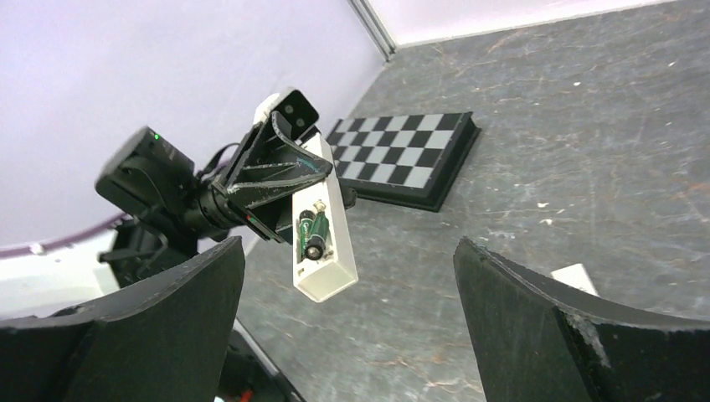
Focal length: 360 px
Work out how far the surface at (275, 311) is from the surface at (239, 79). Use mm. Tell me briefly.
Roughly 474 mm in a straight line.
what is distance of the surface at (239, 79) to the camera
Use mm. Answer in a sentence.
It's about 747 mm away.
Taking 700 mm as the threshold, is the surface at (517, 249) beyond it from the camera?
No
distance from the surface at (352, 185) to the surface at (517, 249), in mm? Tell me briefly.
Roughly 282 mm.
Estimate the true distance between the surface at (228, 305) and the surface at (625, 64). Use mm. Tell me briefly.
Best guess: 571 mm.
Guess how far the surface at (352, 185) is from the lens. Use mm. Answer in a sentence.
The camera is 605 mm from the surface at (352, 185).
